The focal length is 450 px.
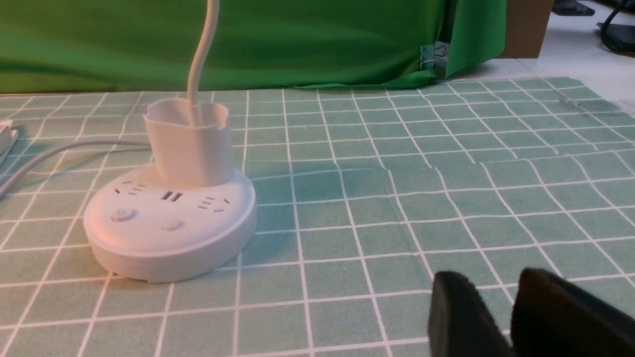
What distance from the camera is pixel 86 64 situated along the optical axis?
23.49 inches

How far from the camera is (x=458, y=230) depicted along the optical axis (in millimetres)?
380

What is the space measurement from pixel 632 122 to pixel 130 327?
588mm

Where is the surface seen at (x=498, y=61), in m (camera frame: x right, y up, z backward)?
(0.290, 0.195, -0.720)

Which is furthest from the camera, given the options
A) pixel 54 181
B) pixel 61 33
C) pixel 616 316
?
pixel 61 33

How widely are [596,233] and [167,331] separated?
1.133 feet

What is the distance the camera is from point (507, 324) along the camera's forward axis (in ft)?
0.99

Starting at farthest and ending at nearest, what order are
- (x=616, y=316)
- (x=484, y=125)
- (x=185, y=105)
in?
(x=484, y=125)
(x=185, y=105)
(x=616, y=316)

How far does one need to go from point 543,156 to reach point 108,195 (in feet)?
1.40

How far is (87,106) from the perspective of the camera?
0.57 meters

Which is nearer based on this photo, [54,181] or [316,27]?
[54,181]

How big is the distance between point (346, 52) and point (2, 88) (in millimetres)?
465

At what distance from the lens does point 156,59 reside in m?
0.61

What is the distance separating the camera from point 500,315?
0.31m

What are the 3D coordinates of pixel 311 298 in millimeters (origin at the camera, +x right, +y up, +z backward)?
(-4, -81, -318)

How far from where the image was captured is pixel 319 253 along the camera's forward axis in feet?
1.17

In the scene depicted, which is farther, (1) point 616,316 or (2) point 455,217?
(2) point 455,217

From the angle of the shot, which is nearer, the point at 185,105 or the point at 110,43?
the point at 185,105

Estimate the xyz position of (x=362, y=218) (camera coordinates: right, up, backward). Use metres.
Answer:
(0.040, -0.030, -0.393)

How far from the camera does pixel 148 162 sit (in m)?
0.47

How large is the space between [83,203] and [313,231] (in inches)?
8.33

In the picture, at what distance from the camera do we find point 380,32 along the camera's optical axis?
0.61m

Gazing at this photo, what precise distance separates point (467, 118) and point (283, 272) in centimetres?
33.4
